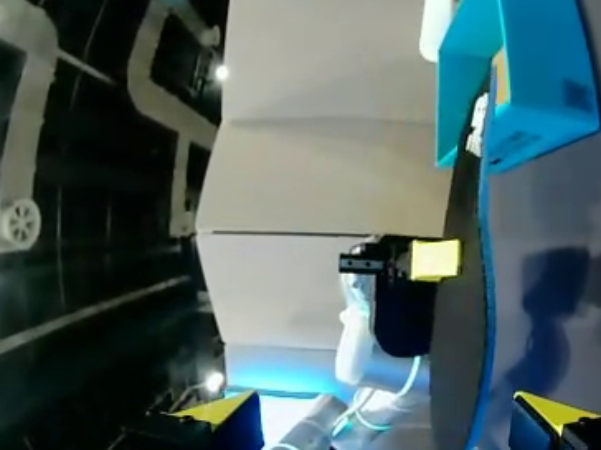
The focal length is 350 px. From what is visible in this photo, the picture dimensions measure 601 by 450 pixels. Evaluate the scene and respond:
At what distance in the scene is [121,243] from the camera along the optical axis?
4590mm

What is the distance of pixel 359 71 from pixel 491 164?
1425 mm

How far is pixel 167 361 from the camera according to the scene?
5.36m

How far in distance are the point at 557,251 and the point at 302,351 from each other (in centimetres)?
183.2

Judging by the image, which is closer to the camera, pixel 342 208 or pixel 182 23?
pixel 342 208

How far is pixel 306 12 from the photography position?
1.73 metres

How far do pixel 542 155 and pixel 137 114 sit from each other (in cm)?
516.2

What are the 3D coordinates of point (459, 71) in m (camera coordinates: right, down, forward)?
(0.339, -0.367, 0.684)

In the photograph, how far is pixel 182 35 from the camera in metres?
4.81

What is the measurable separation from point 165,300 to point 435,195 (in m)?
5.05

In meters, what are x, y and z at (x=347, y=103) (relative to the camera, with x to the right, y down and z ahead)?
(0.234, -0.690, 1.864)

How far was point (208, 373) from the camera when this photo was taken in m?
6.15

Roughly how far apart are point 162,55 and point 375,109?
13.793 feet

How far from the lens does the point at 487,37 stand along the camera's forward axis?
0.58 m

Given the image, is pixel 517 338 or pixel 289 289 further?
pixel 289 289

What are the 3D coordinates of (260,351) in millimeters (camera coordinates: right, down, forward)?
(-280, 782, 2085)

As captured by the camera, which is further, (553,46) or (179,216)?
(179,216)

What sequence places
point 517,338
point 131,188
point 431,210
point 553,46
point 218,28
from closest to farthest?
point 553,46 → point 517,338 → point 431,210 → point 131,188 → point 218,28

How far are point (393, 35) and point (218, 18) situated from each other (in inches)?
184.39

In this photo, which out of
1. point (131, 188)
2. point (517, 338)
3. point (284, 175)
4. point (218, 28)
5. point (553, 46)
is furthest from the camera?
point (218, 28)

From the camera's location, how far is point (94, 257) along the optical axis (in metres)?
4.12

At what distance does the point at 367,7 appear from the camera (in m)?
1.67

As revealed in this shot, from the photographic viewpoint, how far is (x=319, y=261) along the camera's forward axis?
5.709 ft
